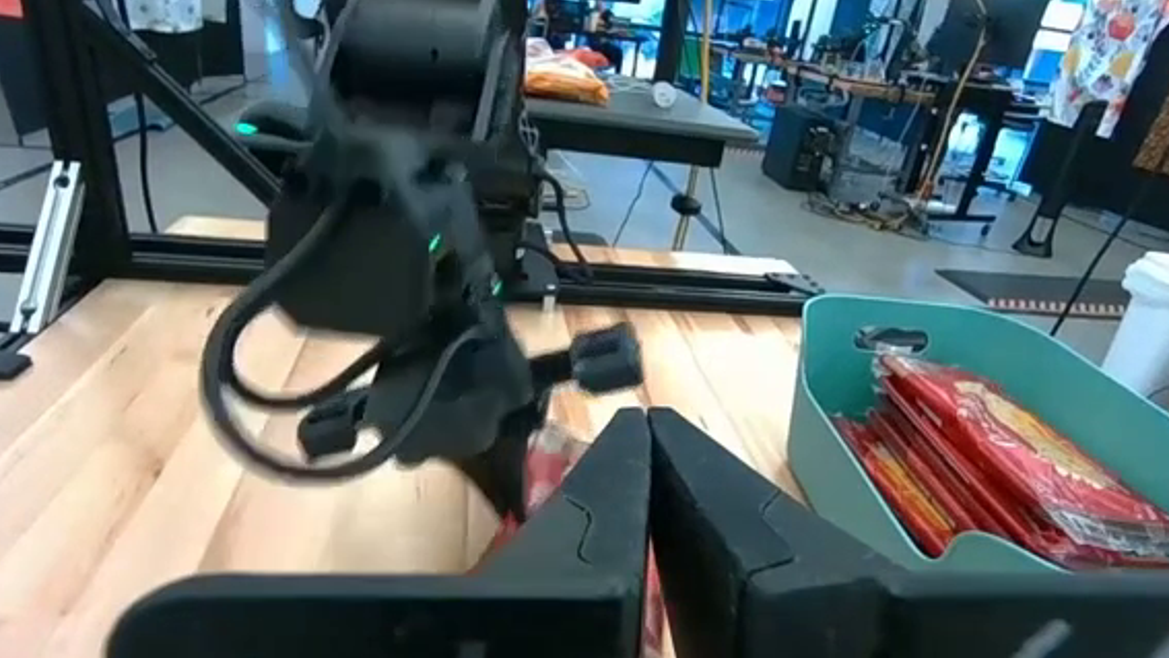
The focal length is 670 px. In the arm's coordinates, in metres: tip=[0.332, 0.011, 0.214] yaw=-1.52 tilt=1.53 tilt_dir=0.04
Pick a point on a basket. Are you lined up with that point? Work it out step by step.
Basket: pixel (1167, 461)
Where the gripper would land if it went straight down: below the image
Gap right in the image ≈ 0.333 m
Gap up in the image ≈ 0.216 m
Image right, in the arm's axes = (cos(yaw), sin(yaw)) = (cos(-1.52), sin(-1.52)) = (0.051, -0.999)
Image up, in the arm's axes = (-sin(yaw), cos(yaw)) = (0.999, 0.051)
Move = gap right * image right + gap up * image up = 0.333 * (0.051, -0.999) + 0.216 * (0.999, 0.051) = (0.233, -0.322) m
Target = tip + move = (0.332, 0.011) + (0.233, -0.322) = (0.565, -0.311) m
Length of the move = sqrt(0.233^2 + (-0.322)^2) = 0.397 m
Lined up (within 0.02 m)? 0.397 >= 0.02, so no
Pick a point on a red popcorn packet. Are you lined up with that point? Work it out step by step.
Red popcorn packet: pixel (994, 440)
Where the gripper would land if it went straight down: below the image
Gap right in the image ≈ 0.250 m
Gap up in the image ≈ 0.241 m
Image right, in the arm's axes = (cos(yaw), sin(yaw)) = (cos(-1.52), sin(-1.52)) = (0.051, -0.999)
Image up, in the arm's axes = (-sin(yaw), cos(yaw)) = (0.999, 0.051)
Move = gap right * image right + gap up * image up = 0.250 * (0.051, -0.999) + 0.241 * (0.999, 0.051) = (0.254, -0.237) m
Target = tip + move = (0.332, 0.011) + (0.254, -0.237) = (0.586, -0.226) m
Length of the move = sqrt(0.254^2 + (-0.237)^2) = 0.347 m
Lined up (within 0.02 m)? 0.347 >= 0.02, so no
